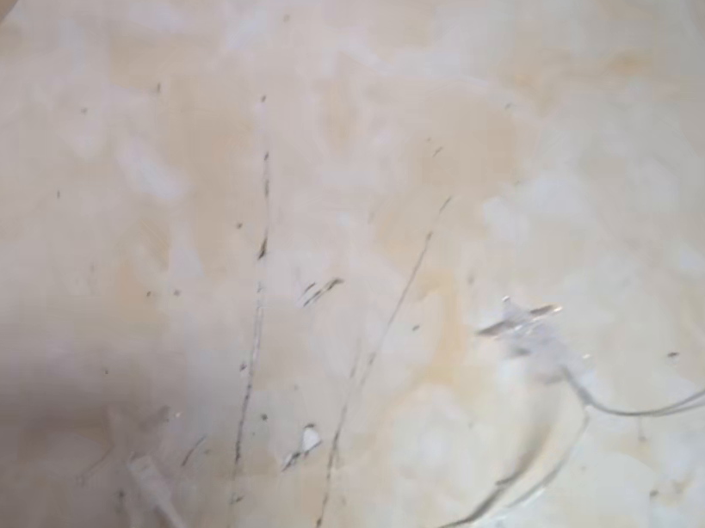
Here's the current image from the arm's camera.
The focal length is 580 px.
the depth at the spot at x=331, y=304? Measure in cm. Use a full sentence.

As far as I can tell, the spot at x=331, y=304 is 19.1 cm from the camera.

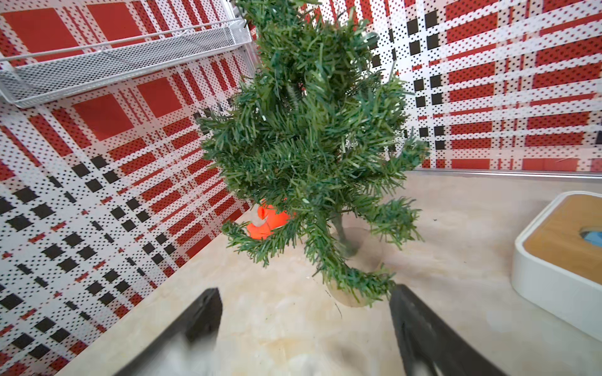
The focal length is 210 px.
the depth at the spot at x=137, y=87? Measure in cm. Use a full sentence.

As far as I can tell, the spot at x=137, y=87 is 46.8 cm from the camera.

